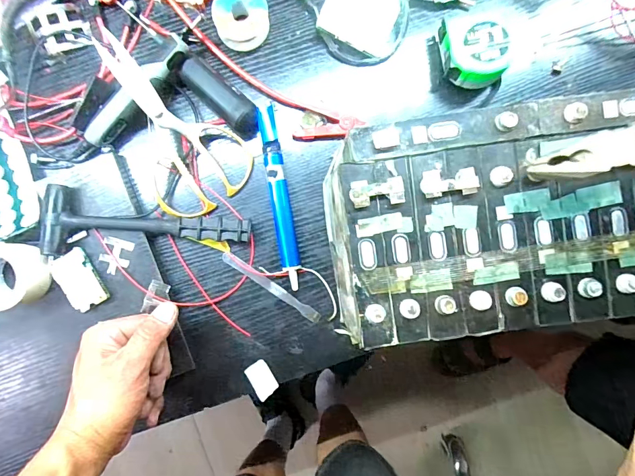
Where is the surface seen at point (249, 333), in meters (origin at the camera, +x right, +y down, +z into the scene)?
(-0.074, 0.102, 0.412)

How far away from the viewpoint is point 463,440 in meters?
1.171

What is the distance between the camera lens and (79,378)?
0.980 ft

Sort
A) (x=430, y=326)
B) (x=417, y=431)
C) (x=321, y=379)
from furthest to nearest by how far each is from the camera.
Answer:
(x=417, y=431)
(x=321, y=379)
(x=430, y=326)

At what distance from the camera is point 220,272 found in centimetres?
41.2

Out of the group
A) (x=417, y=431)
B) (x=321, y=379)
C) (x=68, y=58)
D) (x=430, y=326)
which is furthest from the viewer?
(x=417, y=431)

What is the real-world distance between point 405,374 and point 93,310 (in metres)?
0.935

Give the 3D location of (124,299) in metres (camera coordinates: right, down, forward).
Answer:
(-0.203, 0.065, 0.394)

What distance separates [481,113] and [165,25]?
331 millimetres

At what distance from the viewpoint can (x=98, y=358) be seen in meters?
0.306

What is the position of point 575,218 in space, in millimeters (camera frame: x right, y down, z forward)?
(201, -15, 329)

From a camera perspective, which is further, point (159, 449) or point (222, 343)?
point (159, 449)

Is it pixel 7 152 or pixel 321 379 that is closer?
pixel 7 152

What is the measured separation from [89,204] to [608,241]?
0.467 m

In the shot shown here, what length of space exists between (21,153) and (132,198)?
12.7 cm

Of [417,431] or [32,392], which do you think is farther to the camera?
[417,431]

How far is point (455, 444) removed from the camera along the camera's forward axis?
111.3 cm

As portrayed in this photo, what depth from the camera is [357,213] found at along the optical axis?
1.036 feet

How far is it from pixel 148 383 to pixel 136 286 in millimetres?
106

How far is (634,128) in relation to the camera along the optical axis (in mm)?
265

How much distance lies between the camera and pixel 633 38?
1.404 feet

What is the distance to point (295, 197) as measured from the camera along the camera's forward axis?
0.415 m

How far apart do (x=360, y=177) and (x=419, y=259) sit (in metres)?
0.081
